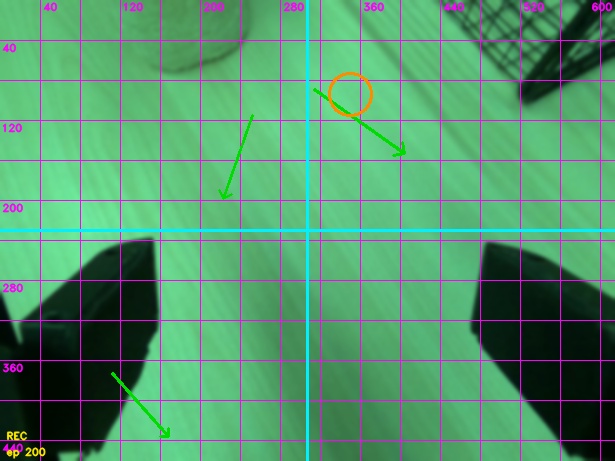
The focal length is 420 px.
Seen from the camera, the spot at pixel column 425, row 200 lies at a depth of 7.2 inches.
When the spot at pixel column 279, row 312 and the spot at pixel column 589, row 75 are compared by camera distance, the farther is the spot at pixel column 589, row 75.
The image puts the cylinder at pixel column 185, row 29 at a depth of 7.2 inches.
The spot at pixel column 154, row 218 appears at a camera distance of 7.1 inches.
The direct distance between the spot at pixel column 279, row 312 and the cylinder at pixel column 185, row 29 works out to 5.2 inches.
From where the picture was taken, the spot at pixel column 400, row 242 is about 6.9 inches away.
